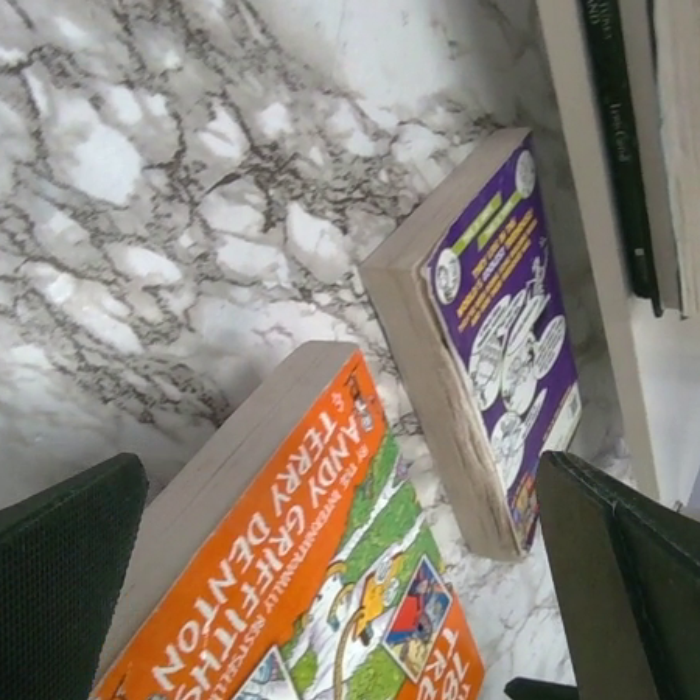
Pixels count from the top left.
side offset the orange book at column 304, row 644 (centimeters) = left by 1.4
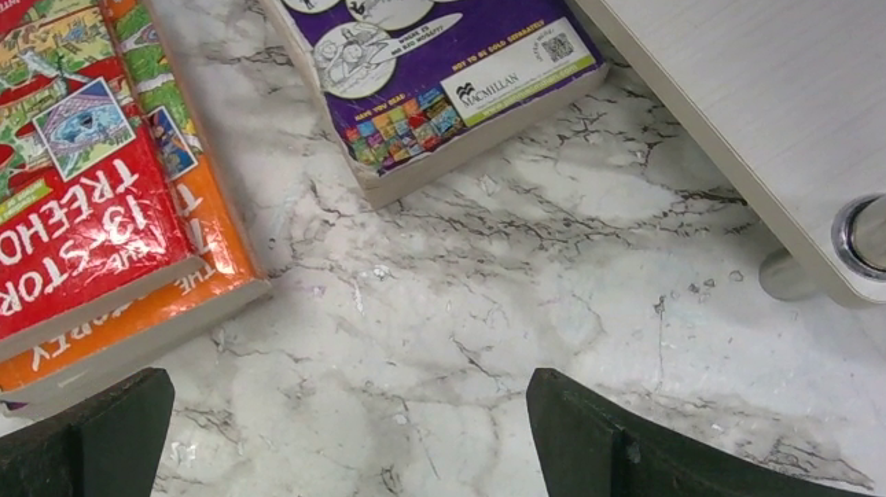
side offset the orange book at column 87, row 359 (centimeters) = left by 12.2
